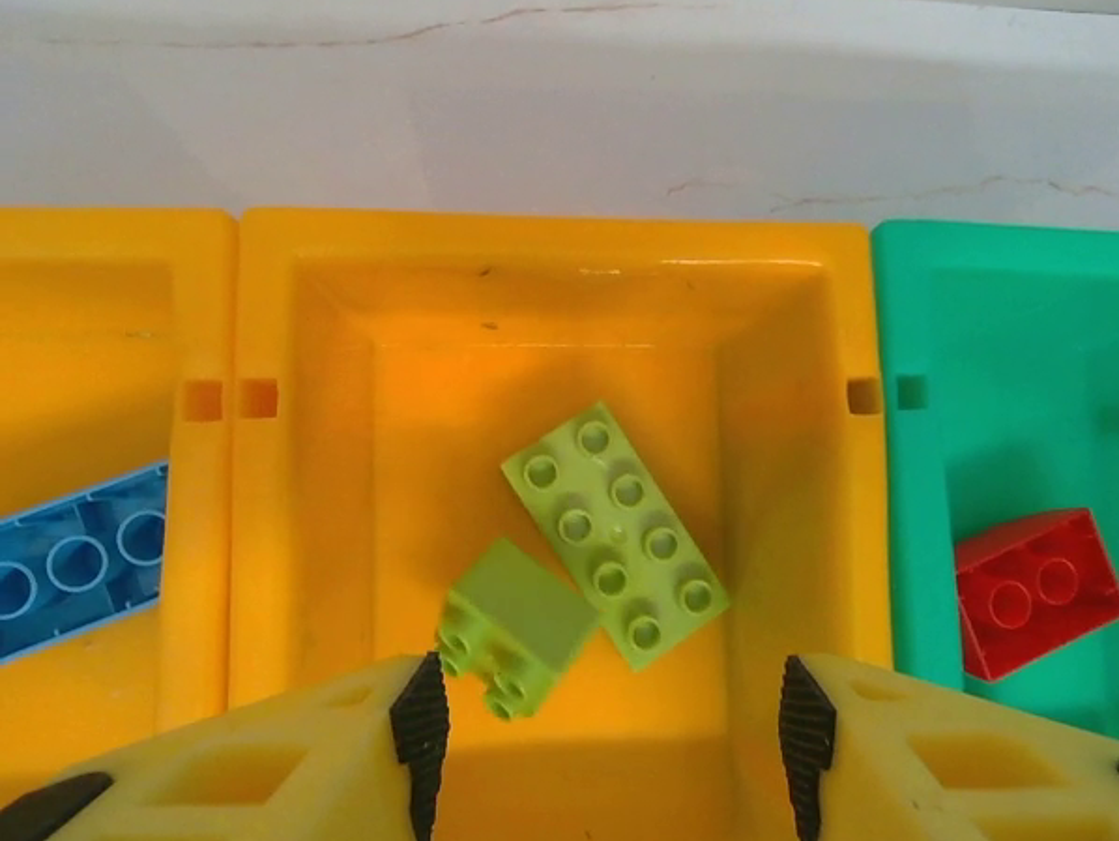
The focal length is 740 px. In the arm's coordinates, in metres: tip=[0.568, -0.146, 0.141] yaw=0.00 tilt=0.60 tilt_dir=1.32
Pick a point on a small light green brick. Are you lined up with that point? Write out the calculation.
Small light green brick: pixel (509, 624)
Where the gripper would land, going straight down: (558, 611)
Error right in the image: about -0.010 m
Error up in the image: about -0.003 m
Image right, in the arm's axes = (cos(yaw), sin(yaw)) = (cos(0.00), sin(0.00)) = (1.000, 0.000)
Image up, in the arm's axes = (-sin(yaw), cos(yaw)) = (0.000, 1.000)
Move = error right * image right + error up * image up = -0.010 * (1.000, 0.000) + (-0.003) * (0.000, 1.000) = (-0.010, -0.003) m
Target = tip + move = (0.568, -0.146) + (-0.010, -0.003) = (0.558, -0.149) m
Distance to move = sqrt((-0.010)^2 + (-0.003)^2) = 0.010 m
Lined up (within 0.02 m)? 0.010 < 0.02, so yes
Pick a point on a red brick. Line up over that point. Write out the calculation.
Red brick: pixel (1039, 590)
Where the gripper would land, going straight down: (558, 611)
Error right in the image: about 0.135 m
Error up in the image: about -0.001 m
Image right, in the arm's axes = (cos(yaw), sin(yaw)) = (cos(0.00), sin(0.00)) = (1.000, 0.000)
Image up, in the arm's axes = (-sin(yaw), cos(yaw)) = (0.000, 1.000)
Move = error right * image right + error up * image up = 0.135 * (1.000, 0.000) + (-0.001) * (0.000, 1.000) = (0.135, -0.001) m
Target = tip + move = (0.568, -0.146) + (0.135, -0.001) = (0.703, -0.147) m
Distance to move = sqrt(0.135^2 + (-0.001)^2) = 0.135 m
Lined up already (within 0.02 m)? 0.135 >= 0.02, so no
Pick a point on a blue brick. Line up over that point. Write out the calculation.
Blue brick: pixel (75, 564)
Where the gripper would land, going straight down: (558, 611)
Error right in the image: about -0.112 m
Error up in the image: about 0.012 m
Image right, in the arm's axes = (cos(yaw), sin(yaw)) = (cos(0.00), sin(0.00)) = (1.000, 0.000)
Image up, in the arm's axes = (-sin(yaw), cos(yaw)) = (0.000, 1.000)
Move = error right * image right + error up * image up = -0.112 * (1.000, 0.000) + 0.012 * (0.000, 1.000) = (-0.112, 0.012) m
Target = tip + move = (0.568, -0.146) + (-0.112, 0.012) = (0.456, -0.134) m
Distance to move = sqrt((-0.112)^2 + 0.012^2) = 0.113 m
Lined up already (within 0.02 m)? 0.113 >= 0.02, so no
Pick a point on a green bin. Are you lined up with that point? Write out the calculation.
Green bin: pixel (1048, 324)
Where the gripper would land, going straight down: (558, 611)
Error right in the image: about 0.126 m
Error up in the image: about 0.068 m
Image right, in the arm's axes = (cos(yaw), sin(yaw)) = (cos(0.00), sin(0.00)) = (1.000, 0.000)
Image up, in the arm's axes = (-sin(yaw), cos(yaw)) = (0.000, 1.000)
Move = error right * image right + error up * image up = 0.126 * (1.000, 0.000) + 0.068 * (0.000, 1.000) = (0.126, 0.068) m
Target = tip + move = (0.568, -0.146) + (0.126, 0.068) = (0.694, -0.078) m
Distance to move = sqrt(0.126^2 + 0.068^2) = 0.143 m
Lined up (within 0.02 m)? 0.143 >= 0.02, so no
